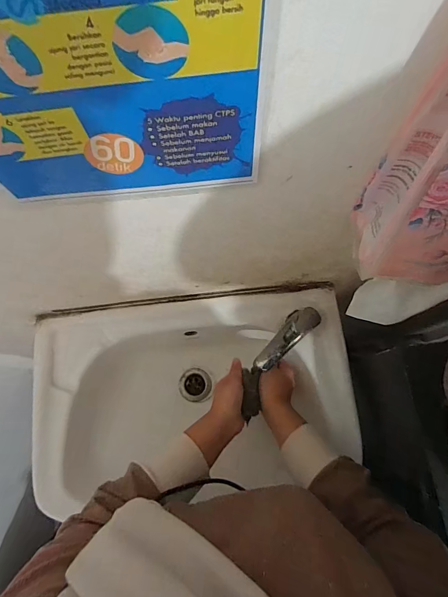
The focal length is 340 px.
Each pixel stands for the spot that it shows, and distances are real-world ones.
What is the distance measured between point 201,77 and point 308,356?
0.471 metres

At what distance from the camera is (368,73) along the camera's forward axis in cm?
20.7

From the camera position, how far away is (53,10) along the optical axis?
0.152 metres

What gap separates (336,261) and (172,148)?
313mm

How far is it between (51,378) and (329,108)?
0.556 m

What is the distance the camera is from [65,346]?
580mm

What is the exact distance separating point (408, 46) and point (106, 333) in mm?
555

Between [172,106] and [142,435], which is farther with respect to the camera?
[142,435]

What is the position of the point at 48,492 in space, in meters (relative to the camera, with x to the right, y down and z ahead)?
(-0.274, 0.303, 0.538)

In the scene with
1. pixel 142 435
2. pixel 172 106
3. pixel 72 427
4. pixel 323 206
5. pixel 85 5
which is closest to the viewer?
pixel 85 5

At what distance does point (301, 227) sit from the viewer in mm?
378

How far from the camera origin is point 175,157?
0.250 m

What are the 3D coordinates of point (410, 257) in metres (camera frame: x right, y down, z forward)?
(0.160, -0.036, 0.297)

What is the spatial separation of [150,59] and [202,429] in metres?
0.448

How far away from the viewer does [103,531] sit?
0.960ft

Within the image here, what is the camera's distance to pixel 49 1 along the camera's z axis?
0.149 meters

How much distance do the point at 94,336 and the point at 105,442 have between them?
0.623ft

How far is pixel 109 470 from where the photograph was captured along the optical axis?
607mm

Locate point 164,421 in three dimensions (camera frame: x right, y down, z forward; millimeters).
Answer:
(-116, 239, 670)

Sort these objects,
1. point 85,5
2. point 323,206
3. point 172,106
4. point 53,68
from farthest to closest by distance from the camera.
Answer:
point 323,206 > point 172,106 > point 53,68 > point 85,5

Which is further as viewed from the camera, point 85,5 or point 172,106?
point 172,106

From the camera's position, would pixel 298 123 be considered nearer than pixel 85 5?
No

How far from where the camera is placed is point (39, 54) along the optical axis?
0.558 ft
